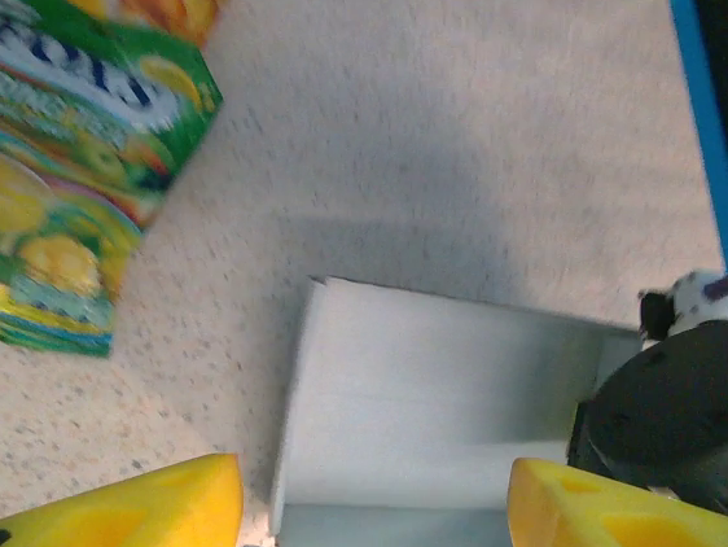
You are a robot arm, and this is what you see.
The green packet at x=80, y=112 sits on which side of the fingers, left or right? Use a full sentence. Measured against the claw, the green packet at x=80, y=112 lies left.
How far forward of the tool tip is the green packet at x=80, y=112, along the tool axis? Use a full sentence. In the pointing direction, the distance still to close between the jaws and the green packet at x=80, y=112 is 0.170 meters.
